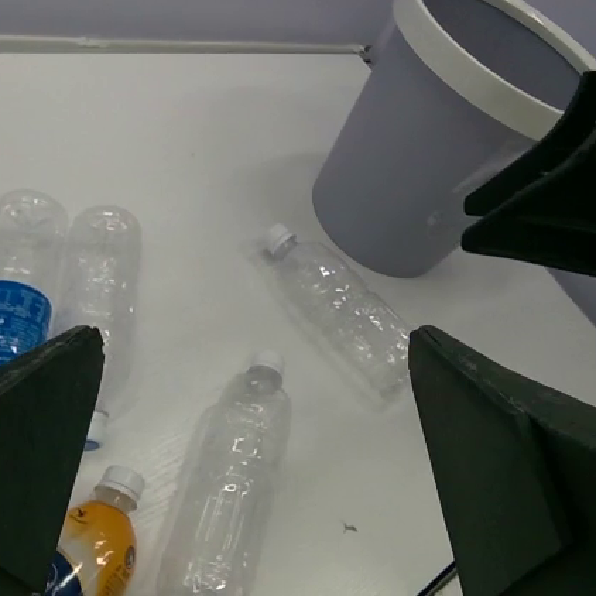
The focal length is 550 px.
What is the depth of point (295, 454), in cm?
48.7
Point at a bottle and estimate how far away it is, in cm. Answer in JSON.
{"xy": [211, 557], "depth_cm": 41.0}
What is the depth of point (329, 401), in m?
0.53
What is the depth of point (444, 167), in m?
0.54
